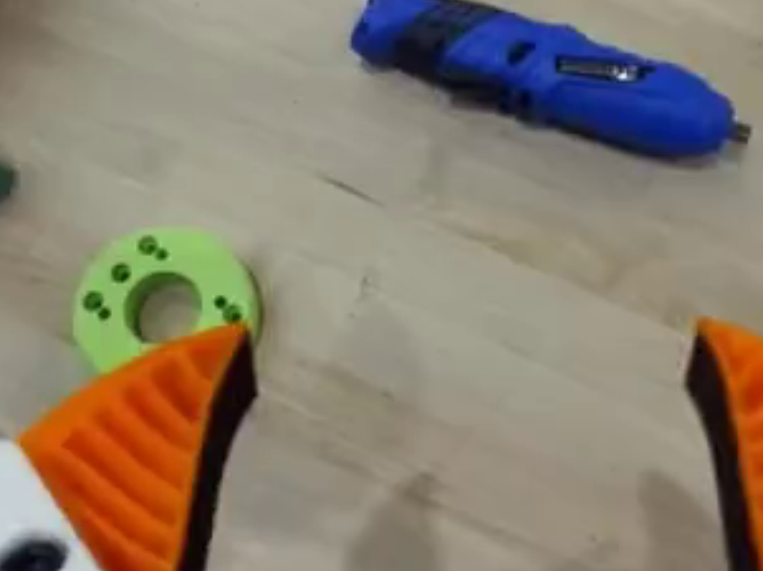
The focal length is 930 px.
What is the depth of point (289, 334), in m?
0.48
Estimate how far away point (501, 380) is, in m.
0.48
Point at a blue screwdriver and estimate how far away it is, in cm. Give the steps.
Position in the image: (521, 64)
Edge pixels: (359, 18), (750, 132)
Span in the image = √((750 − 359)² + (132 − 18)²) = 407 px
Actual span ≈ 22.0 cm
Depth = focal length × actual span / span in the image = 930 × 22.0 / 407 = 50.3 cm
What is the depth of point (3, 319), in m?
0.48
